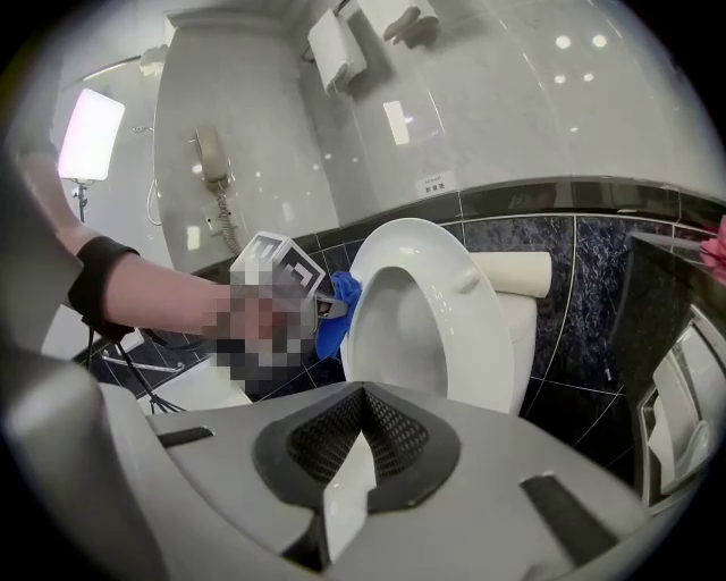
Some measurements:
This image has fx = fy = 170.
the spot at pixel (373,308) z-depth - 315 millimeters
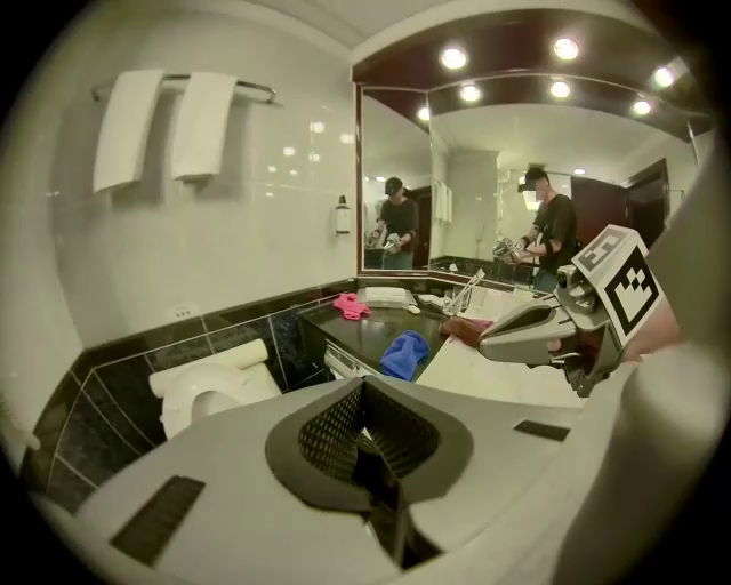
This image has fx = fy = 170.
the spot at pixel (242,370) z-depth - 499 millimeters
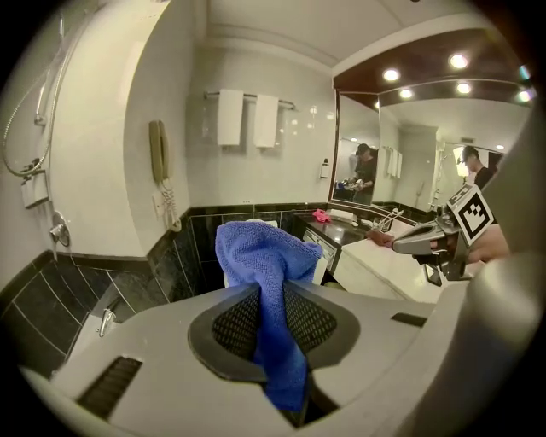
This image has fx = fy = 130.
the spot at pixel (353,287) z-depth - 544 millimeters
